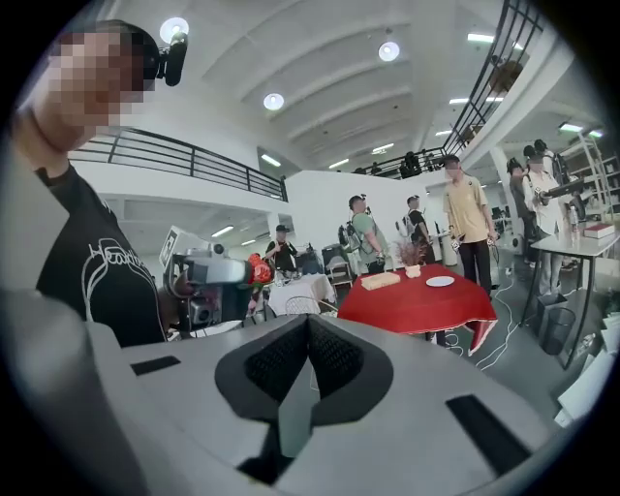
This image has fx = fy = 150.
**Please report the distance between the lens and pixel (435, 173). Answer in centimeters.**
393.3 cm

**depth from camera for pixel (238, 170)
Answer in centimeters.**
323.8 cm

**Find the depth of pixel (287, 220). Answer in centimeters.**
516.9 cm

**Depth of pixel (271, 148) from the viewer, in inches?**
189.1 in

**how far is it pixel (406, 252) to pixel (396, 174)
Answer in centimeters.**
551.2 cm

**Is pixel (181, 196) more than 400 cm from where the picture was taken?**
no

